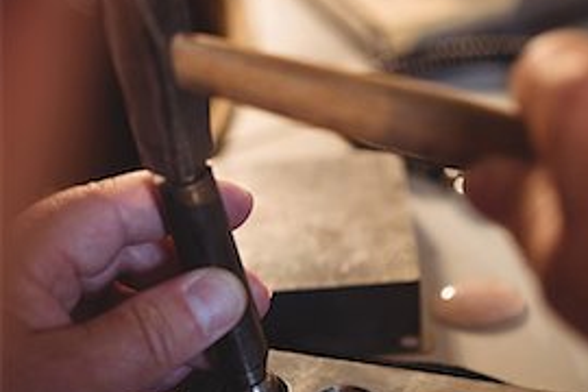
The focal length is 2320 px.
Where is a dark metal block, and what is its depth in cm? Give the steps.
Location: (334, 251)
Edge pixels: (292, 160), (380, 353)
Size in the image = sqrt((380 - 292)^2 + (353 - 160)^2) = 212 px
Real size: about 7.4 cm
Distance = focal length * real size / size in the image = 2320 * 7.4 / 212 = 81.0 cm
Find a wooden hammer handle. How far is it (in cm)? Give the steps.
Location: (356, 103)
Edge pixels: (173, 59), (530, 151)
Size in the image = sqrt((530 - 173)^2 + (151 - 59)^2) = 369 px
Real size: about 9.7 cm
Distance = focal length * real size / size in the image = 2320 * 9.7 / 369 = 61.0 cm
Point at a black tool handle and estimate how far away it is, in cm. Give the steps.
Location: (223, 253)
Edge pixels: (188, 184), (253, 386)
Size in the image = sqrt((253 - 188)^2 + (386 - 184)^2) = 212 px
Real size: about 6.3 cm
Distance = focal length * real size / size in the image = 2320 * 6.3 / 212 = 68.9 cm
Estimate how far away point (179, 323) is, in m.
0.69
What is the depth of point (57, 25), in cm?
104.1
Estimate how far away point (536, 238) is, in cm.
58.3
